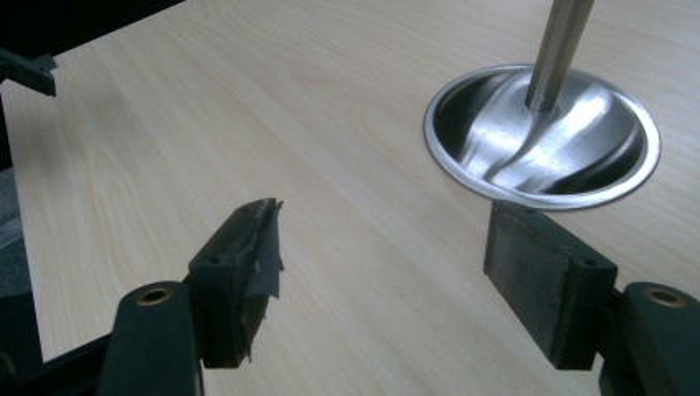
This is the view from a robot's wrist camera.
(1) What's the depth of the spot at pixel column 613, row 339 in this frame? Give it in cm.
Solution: 6.6cm
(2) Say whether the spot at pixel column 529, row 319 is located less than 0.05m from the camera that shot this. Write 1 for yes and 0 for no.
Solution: 0
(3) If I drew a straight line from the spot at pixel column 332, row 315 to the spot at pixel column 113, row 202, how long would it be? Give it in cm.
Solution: 19.0cm
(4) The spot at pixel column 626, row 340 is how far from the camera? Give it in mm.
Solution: 62mm
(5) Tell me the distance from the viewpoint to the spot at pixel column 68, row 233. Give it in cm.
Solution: 25.0cm
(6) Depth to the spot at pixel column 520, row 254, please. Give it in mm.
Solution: 86mm
